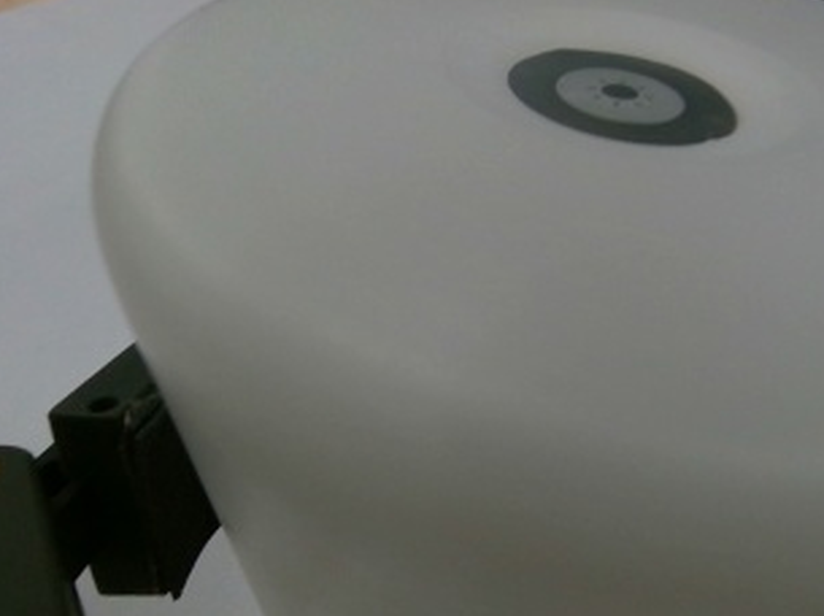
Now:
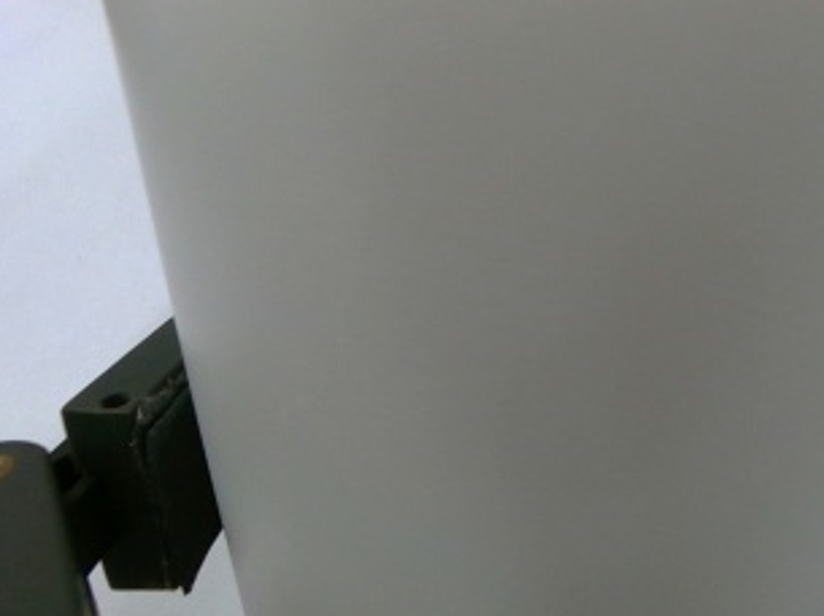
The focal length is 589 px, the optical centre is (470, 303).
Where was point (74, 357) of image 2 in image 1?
[70, 349]
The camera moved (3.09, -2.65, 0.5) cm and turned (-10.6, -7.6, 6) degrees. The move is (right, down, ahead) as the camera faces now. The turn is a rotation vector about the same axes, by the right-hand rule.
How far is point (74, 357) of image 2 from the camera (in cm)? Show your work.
In image 1: (70, 349)
Lens distortion: small
With the camera's turn undone = (70, 349) rotated by (10.6, 7.6, -6) degrees = (177, 275)
Shift in x = 177 - 74 = 103 px
Pixels from centre = 177 - 470 = -293 px
Depth = (focal length * move right - pixels from centre * move ahead) / shift = (589 * 3.09 - (-293) * 0.5) / 103 = (1820.01 - (-146.5)) / 103 = 1966.51 / 103 = 19.1 cm
